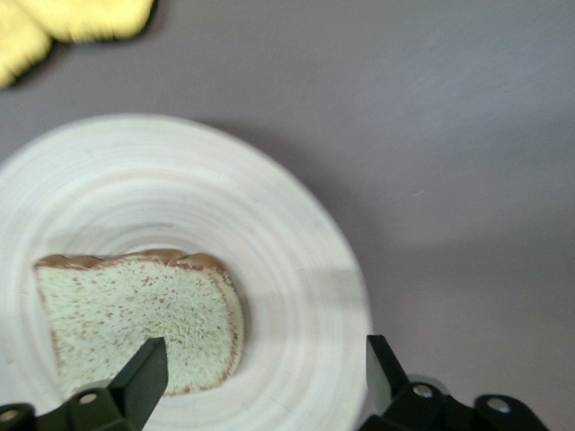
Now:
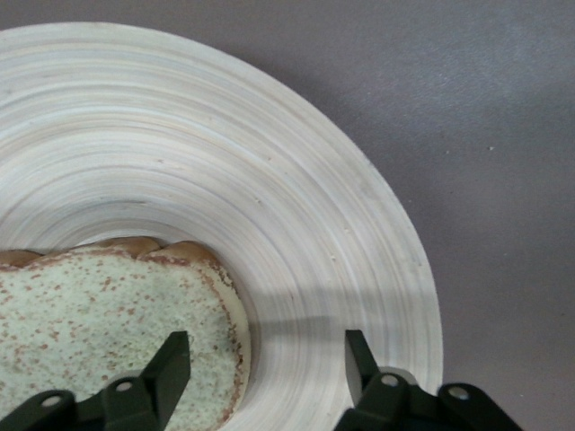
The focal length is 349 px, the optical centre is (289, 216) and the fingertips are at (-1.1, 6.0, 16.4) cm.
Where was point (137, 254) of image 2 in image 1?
[168, 261]
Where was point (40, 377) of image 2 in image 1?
[98, 344]
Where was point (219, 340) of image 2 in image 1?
[221, 322]
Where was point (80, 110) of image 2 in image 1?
[134, 166]
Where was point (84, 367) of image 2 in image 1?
[127, 338]
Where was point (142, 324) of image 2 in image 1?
[168, 309]
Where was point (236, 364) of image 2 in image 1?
[232, 339]
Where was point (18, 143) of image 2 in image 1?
[92, 186]
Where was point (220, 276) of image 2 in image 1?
[223, 278]
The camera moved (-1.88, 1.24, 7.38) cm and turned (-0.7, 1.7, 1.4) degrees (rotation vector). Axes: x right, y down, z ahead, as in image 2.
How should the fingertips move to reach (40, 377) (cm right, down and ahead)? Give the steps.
Match in image 1: (98, 344)
Lens distortion: small
Corrected for the turn = (98, 344) rotated by (0.7, -1.7, -1.4) degrees = (88, 346)
Disparity in x = 88 - 40 = 48 px
Pixels from centre = 88 - 289 = -201 px
Depth = (focal length * move right - pixels from centre * move ahead) / disparity = (349 * (-1.88) - (-201) * 7.38) / 48 = (-656.12 - (-1483.38)) / 48 = 827.26 / 48 = 17.2 cm
Right of the camera = (x - centre x) * depth / focal length = (40 - 289) * 17.2 / 349 = -12.3 cm
Down from the camera = (y - centre y) * depth / focal length = (377 - 216) * 17.2 / 349 = 7.9 cm
Offset = (right, down, depth) - fingertips = (-12.3, 7.9, 17.2) - (-1.1, 6.0, 16.4) = (-11.2, 1.9, 0.8) cm
Is that point where the fingertips would close? no
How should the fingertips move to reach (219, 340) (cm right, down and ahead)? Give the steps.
Match in image 1: (221, 322)
Lens distortion: small
Corrected for the turn = (221, 322) rotated by (0.7, -1.7, -1.4) degrees = (213, 320)
Disparity in y = 320 - 340 = -20 px
Pixels from centre = 320 - 216 = 104 px
Depth = (focal length * move down - pixels from centre * move ahead) / disparity = (349 * 1.24 - 104 * 7.38) / (-20) = (432.76 - 767.52) / (-20) = -334.76 / (-20) = 16.7 cm
Right of the camera = (x - centre x) * depth / focal length = (219 - 289) * 16.7 / 349 = -3.3 cm
Down from the camera = (y - centre y) * depth / focal length = (340 - 216) * 16.7 / 349 = 5.9 cm
Offset = (right, down, depth) - fingertips = (-3.3, 5.9, 16.7) - (-1.1, 6.0, 16.4) = (-2.2, -0.1, 0.3) cm
Is that point where the fingertips would close? maybe
